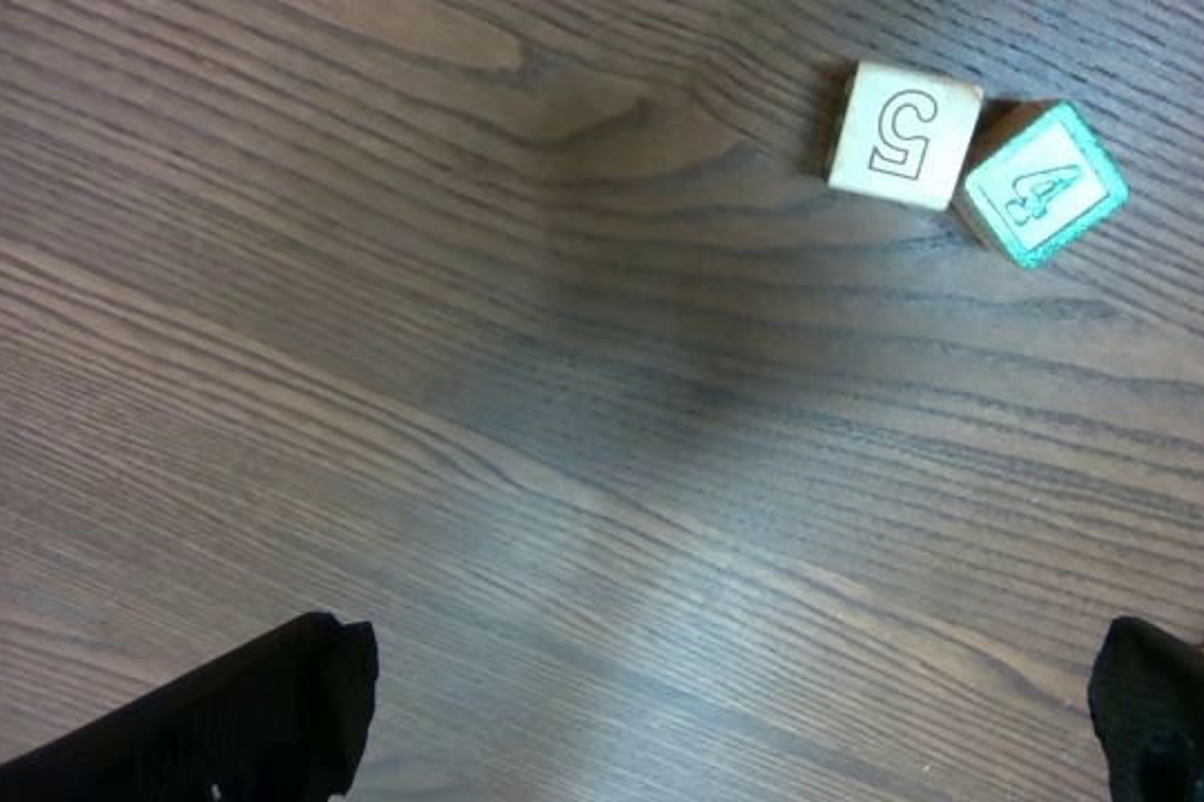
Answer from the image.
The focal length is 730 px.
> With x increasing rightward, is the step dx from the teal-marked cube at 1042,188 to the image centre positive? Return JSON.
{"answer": "no"}
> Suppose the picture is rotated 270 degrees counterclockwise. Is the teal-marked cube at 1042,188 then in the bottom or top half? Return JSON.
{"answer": "bottom"}
